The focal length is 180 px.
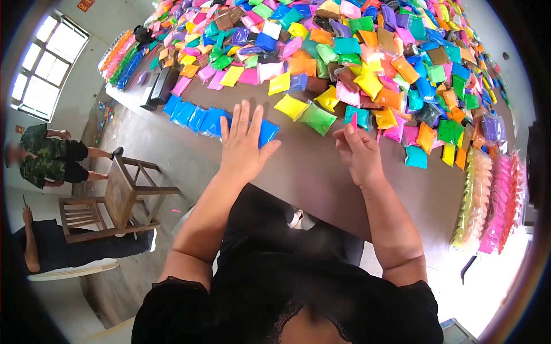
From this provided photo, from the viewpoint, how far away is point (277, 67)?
384mm

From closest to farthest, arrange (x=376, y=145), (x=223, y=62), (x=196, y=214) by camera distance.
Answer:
(x=376, y=145) < (x=196, y=214) < (x=223, y=62)

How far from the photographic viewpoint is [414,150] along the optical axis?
0.306 m

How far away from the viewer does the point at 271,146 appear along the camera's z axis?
1.096ft

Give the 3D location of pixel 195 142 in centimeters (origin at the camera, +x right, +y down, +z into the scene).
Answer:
(-51.4, -15.6, 108.1)

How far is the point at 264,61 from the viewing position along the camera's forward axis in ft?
1.266

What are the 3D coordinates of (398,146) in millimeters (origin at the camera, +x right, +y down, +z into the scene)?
(288, -45, 329)

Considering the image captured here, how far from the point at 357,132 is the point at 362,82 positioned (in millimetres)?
117

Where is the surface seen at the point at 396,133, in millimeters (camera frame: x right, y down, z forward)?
(271, -73, 313)

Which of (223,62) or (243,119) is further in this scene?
(223,62)

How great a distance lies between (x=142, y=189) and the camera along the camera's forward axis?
0.830 meters

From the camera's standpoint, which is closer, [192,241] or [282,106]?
[192,241]

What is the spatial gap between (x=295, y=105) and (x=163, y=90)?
16.12 inches

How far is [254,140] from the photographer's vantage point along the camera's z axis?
1.109 ft

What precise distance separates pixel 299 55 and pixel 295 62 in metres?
0.036

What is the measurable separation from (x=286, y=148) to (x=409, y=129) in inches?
11.84

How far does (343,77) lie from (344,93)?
35 millimetres

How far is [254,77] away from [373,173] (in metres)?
0.352

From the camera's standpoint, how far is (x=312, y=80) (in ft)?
1.189

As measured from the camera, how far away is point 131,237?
3.572ft

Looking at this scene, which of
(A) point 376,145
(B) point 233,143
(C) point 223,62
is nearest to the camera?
(A) point 376,145

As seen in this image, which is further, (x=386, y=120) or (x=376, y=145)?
(x=386, y=120)

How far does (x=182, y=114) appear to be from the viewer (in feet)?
1.433
